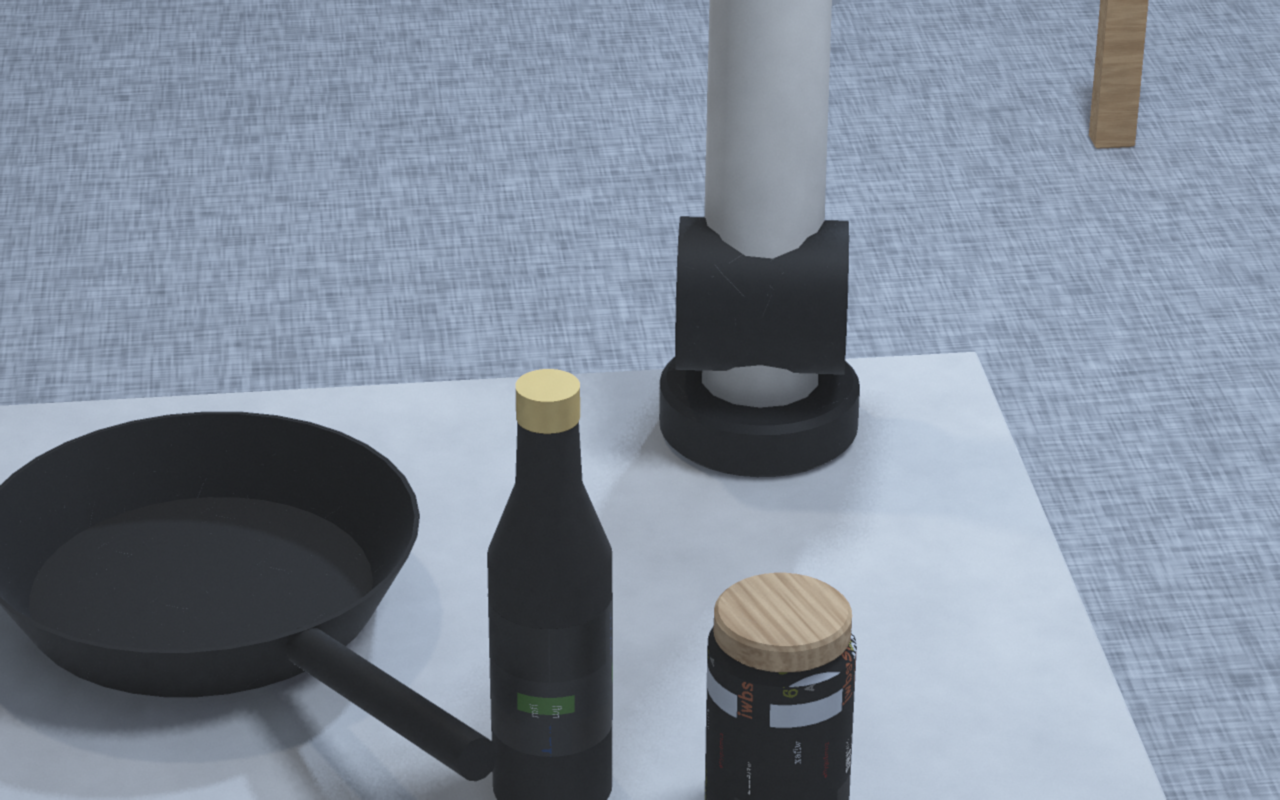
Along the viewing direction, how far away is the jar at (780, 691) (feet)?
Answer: Somewhere near 4.8 ft.
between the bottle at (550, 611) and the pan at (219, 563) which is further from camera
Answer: the pan
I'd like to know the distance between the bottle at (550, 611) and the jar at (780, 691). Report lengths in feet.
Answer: It comes to 0.4 ft.
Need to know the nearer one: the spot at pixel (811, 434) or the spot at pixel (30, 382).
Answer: The spot at pixel (811, 434) is in front.
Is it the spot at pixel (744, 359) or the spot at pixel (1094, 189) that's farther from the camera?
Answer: The spot at pixel (1094, 189), by depth.
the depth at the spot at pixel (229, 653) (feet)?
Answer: Its depth is about 5.2 ft.
